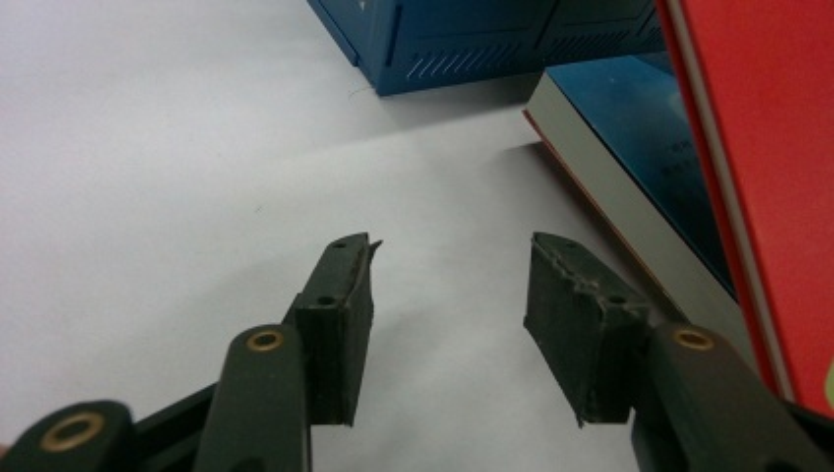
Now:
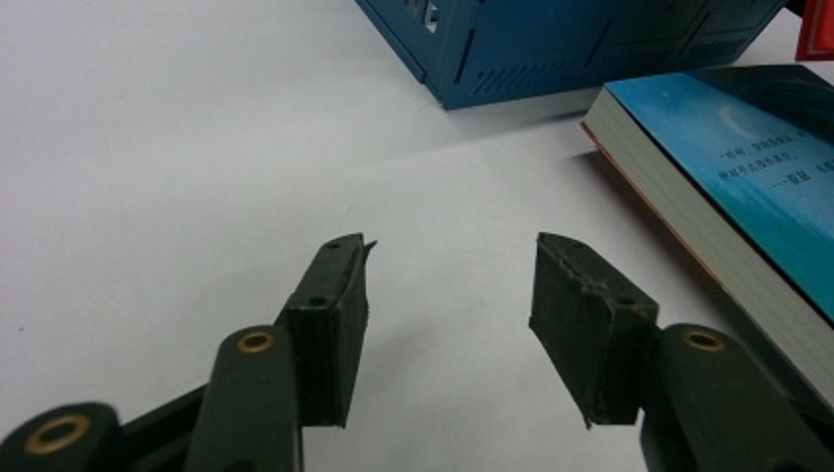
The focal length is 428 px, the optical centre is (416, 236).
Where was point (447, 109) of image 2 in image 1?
[380, 94]
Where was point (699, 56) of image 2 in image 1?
[656, 38]
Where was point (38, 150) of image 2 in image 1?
out of view
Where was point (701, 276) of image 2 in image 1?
[645, 276]
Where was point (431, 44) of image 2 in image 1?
[362, 22]
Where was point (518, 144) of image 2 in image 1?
[458, 134]
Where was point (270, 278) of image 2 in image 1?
[157, 293]
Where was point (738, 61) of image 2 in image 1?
hidden
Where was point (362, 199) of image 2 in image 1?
[276, 198]
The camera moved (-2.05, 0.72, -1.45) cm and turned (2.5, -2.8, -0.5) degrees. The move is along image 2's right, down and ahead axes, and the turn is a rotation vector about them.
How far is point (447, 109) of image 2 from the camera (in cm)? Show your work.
In image 1: (380, 94)
Lens distortion: small
Without the rotation = (380, 94) rotated by (-2.5, 2.8, 0.5) degrees = (402, 115)
Shift in x = 402 − 447 = -45 px
Pixels from centre = 402 − 416 = -14 px
Depth = (focal length × move right − pixels from centre × move ahead) ÷ shift = (428 × (-2.05) − (-14) × (-1.45)) ÷ (-45) = (-877.4 − 20.3) ÷ (-45) = -897.7 ÷ (-45) = 19.9 cm
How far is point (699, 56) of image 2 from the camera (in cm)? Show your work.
In image 1: (656, 38)
Lens distortion: small
Without the rotation = (656, 38) rotated by (-2.5, 2.8, 0.5) degrees = (681, 57)
Shift in x = 681 − 699 = -18 px
Pixels from centre = 681 − 416 = 265 px
Depth = (focal length × move right − pixels from centre × move ahead) ÷ shift = (428 × (-2.05) − 265 × (-1.45)) ÷ (-18) = (-877.4 − (-384.25)) ÷ (-18) = -493.15 ÷ (-18) = 27.4 cm
